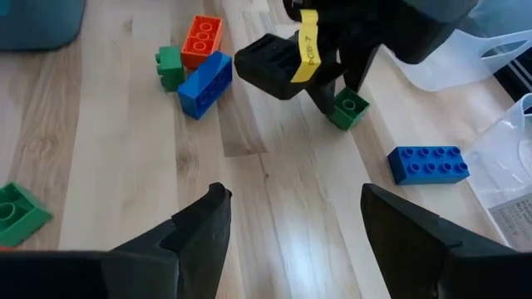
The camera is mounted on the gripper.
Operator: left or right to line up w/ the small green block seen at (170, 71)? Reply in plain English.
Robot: For the small green block seen at (170, 71), it's left.
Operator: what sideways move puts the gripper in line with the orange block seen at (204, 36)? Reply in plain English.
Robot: It's 0.085 metres to the left.
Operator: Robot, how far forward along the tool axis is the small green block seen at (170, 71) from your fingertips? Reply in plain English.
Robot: 0.178 metres more.
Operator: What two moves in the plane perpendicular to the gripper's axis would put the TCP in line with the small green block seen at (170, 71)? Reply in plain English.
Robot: The sideways and vertical offset from the gripper's axis to the small green block seen at (170, 71) is 0.108 metres to the left and 0.037 metres up.
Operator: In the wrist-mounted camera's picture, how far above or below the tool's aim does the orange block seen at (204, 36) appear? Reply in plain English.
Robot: The orange block seen at (204, 36) is 0.070 metres up.
